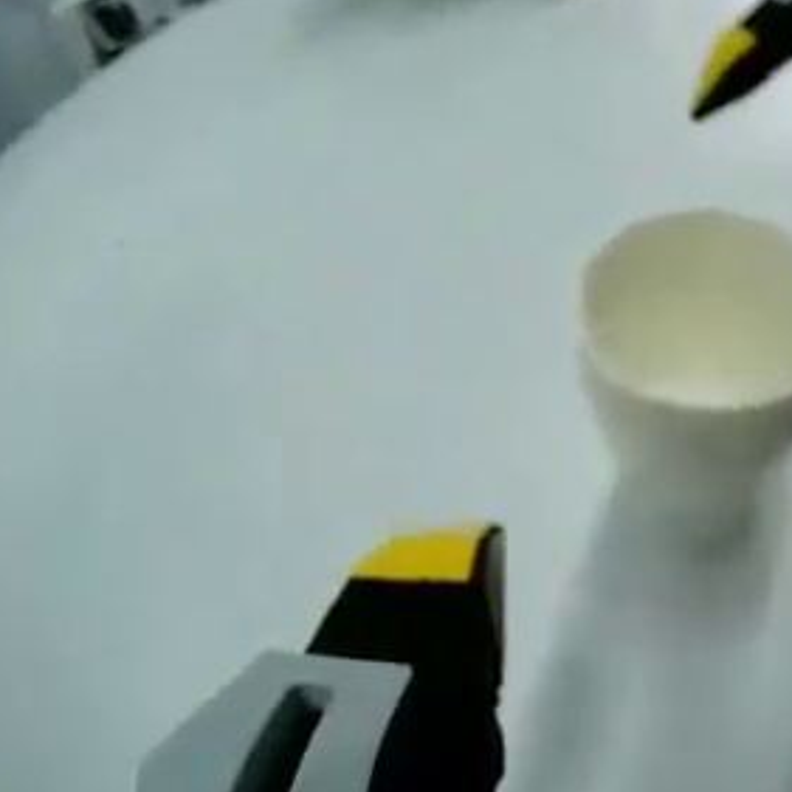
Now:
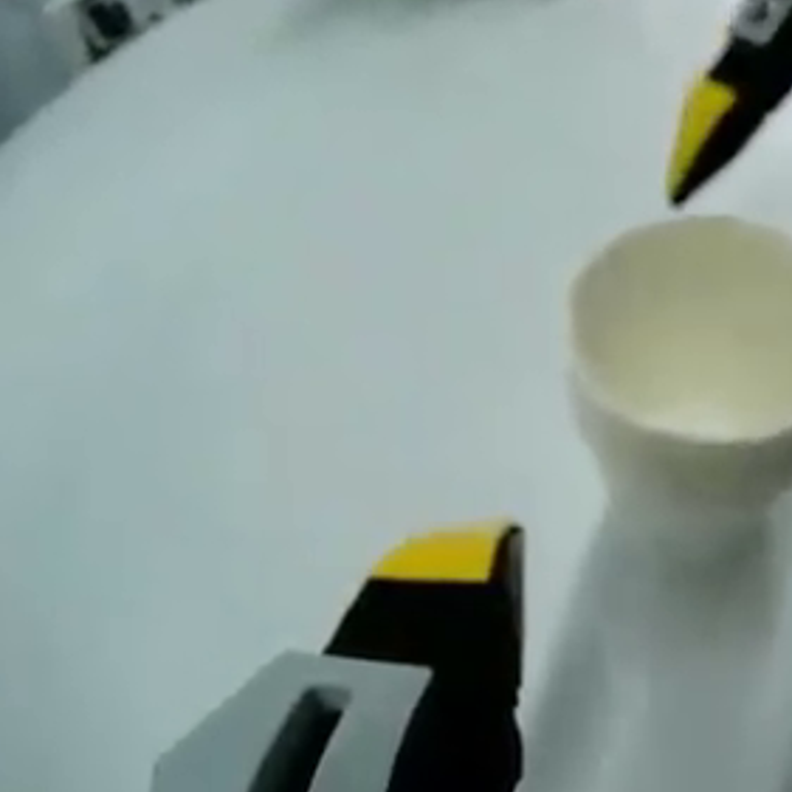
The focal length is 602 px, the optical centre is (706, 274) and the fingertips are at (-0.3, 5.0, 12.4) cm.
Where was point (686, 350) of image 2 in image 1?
[691, 323]
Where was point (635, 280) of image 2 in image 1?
[644, 264]
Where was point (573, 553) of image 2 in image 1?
[582, 527]
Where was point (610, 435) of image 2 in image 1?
[618, 407]
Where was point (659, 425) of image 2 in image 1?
[665, 395]
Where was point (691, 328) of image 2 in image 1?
[693, 310]
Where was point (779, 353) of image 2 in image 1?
[777, 325]
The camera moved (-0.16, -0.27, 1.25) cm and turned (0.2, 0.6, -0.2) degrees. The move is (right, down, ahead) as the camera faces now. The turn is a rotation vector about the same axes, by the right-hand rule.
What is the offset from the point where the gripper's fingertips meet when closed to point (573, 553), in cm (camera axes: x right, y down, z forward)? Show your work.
Same point in image 1: (582, 527)
Lens distortion: too large to triangulate
Estimated depth ~ 20.6 cm
Right of the camera ~ -5.0 cm
Down from the camera ~ 10.6 cm
Offset = (right, down, depth) - fingertips = (-5.0, 10.6, 20.6) - (-0.3, 5.0, 12.4) = (-4.7, 5.6, 8.2) cm
If I closed now, would that point be between the fingertips? no
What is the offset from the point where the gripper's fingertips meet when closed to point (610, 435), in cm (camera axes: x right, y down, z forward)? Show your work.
Same point in image 1: (618, 407)
Lens distortion: small
Corrected for the turn = (618, 407) rotated by (-0.2, -0.6, 0.2) degrees = (611, 409)
Shift in y = 409 - 435 = -26 px
Pixels from centre = 409 - 274 = 135 px
Depth = (focal length * move down - pixels from centre * move ahead) / shift = (602 * (-0.27) - 135 * 1.25) / (-26) = (-162.54 - 168.75) / (-26) = -331.29 / (-26) = 12.7 cm
Right of the camera ~ -2.1 cm
Down from the camera ~ 3.6 cm
Offset = (right, down, depth) - fingertips = (-2.1, 3.6, 12.7) - (-0.3, 5.0, 12.4) = (-1.8, -1.4, 0.3) cm
If I closed now, would that point be between the fingertips? maybe
